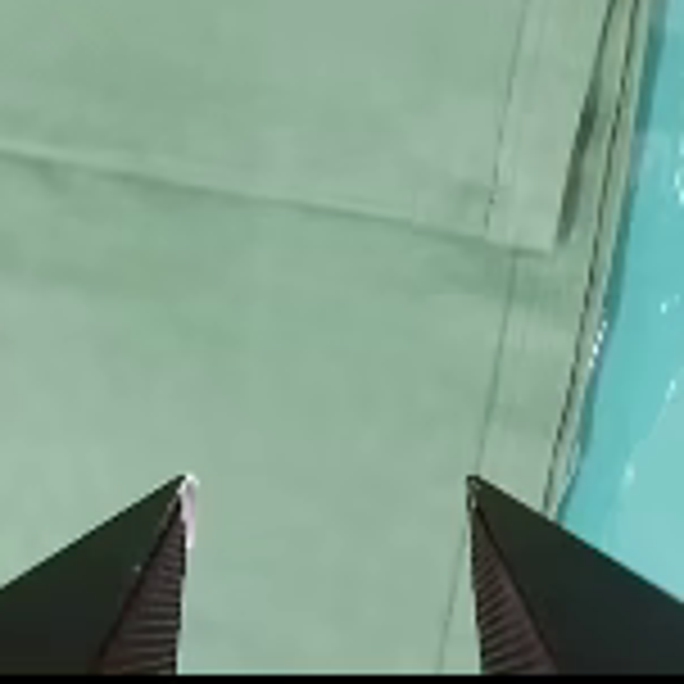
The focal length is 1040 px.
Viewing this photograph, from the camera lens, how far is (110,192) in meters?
0.37

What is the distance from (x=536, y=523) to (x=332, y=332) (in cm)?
21.1

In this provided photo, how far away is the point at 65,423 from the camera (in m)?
0.40

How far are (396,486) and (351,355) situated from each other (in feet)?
0.16

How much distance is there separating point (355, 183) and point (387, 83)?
33mm

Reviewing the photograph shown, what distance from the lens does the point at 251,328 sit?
1.187 ft

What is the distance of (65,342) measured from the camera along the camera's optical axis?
387 mm

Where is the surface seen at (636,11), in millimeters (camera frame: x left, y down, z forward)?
(-83, -94, 302)

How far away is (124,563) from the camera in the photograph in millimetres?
131

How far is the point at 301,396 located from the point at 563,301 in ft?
0.31

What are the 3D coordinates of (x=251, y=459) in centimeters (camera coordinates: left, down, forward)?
(3.2, 4.2, 37.0)

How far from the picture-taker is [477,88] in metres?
0.32

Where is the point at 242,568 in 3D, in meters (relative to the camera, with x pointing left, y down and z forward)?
(0.037, 0.083, 0.379)

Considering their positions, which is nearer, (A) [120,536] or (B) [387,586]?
(A) [120,536]

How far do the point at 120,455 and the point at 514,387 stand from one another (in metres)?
0.15

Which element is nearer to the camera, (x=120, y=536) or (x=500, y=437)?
(x=120, y=536)

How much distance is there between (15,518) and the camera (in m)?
0.41

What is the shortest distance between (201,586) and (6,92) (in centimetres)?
19.5

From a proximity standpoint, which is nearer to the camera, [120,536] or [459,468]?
[120,536]

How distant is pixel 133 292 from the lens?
37.4cm

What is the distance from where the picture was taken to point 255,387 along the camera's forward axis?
36.5 cm
